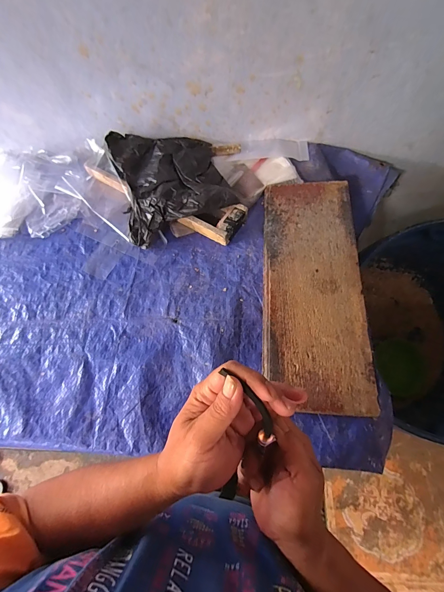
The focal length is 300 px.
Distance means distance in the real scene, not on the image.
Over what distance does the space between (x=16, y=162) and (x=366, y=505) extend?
157.3cm

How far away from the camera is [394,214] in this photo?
1.01 meters

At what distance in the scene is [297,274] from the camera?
0.59 m

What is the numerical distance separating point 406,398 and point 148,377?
3.777ft

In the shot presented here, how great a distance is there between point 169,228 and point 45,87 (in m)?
0.42

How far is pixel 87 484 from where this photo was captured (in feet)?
0.99

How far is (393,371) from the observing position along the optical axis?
1267mm

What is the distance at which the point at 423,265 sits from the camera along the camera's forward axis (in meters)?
1.19

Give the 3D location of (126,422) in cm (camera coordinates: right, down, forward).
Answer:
(-16.4, 21.6, 51.7)

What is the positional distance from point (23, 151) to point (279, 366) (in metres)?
0.86

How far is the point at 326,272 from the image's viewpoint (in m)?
0.58

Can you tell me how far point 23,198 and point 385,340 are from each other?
1.37 meters

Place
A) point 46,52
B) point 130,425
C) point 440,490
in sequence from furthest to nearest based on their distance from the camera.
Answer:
point 440,490 → point 46,52 → point 130,425

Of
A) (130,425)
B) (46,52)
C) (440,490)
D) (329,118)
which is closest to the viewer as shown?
(130,425)

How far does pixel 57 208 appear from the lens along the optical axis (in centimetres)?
72.5

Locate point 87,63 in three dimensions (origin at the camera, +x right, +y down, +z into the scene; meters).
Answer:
(-0.280, -0.482, 0.627)

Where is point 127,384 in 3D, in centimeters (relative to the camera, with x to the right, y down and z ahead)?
(-17.1, 15.9, 54.4)

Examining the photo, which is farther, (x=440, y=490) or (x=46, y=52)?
(x=440, y=490)

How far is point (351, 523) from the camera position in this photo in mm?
1084

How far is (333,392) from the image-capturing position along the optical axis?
49.1 centimetres

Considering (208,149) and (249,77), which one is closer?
(249,77)

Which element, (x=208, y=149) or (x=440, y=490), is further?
(x=440, y=490)

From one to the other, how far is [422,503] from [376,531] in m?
0.20
